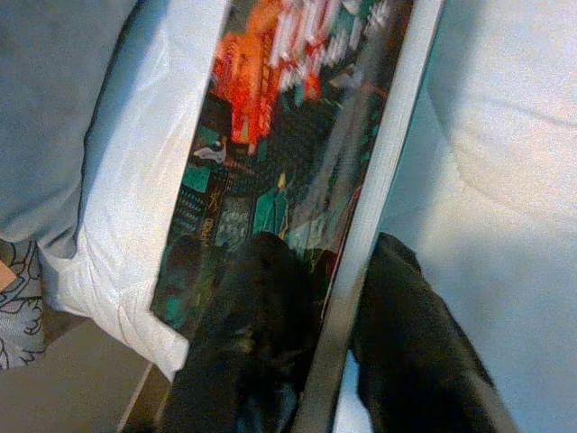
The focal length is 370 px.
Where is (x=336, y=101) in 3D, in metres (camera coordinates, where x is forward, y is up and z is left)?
(0.108, 0.033, -0.014)

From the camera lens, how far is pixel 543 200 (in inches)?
4.64

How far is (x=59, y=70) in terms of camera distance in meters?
0.227

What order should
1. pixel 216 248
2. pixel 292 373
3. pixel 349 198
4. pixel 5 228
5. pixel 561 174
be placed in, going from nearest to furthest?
pixel 292 373 < pixel 349 198 < pixel 561 174 < pixel 216 248 < pixel 5 228

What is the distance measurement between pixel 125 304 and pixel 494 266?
21.1 cm

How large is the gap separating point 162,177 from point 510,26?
186 mm

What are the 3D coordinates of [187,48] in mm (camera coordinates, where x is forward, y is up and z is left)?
(228, 104, 65)

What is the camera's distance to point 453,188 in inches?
5.16

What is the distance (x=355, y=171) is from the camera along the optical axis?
0.300 feet

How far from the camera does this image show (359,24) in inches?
4.22

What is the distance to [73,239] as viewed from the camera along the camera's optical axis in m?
0.262

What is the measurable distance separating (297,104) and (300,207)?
0.041m

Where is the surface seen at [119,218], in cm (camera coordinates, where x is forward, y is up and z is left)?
(23.5, -0.3, 11.0)

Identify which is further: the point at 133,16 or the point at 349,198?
the point at 133,16

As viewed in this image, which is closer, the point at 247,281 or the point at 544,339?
the point at 247,281

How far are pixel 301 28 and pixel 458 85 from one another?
0.062 m

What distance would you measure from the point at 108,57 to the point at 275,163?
0.194 meters

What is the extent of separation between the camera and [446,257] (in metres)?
0.126

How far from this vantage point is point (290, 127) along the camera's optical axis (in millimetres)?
130

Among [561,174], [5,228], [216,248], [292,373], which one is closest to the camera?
[292,373]

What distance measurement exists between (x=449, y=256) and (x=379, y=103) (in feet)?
0.206

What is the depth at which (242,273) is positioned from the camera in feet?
0.239
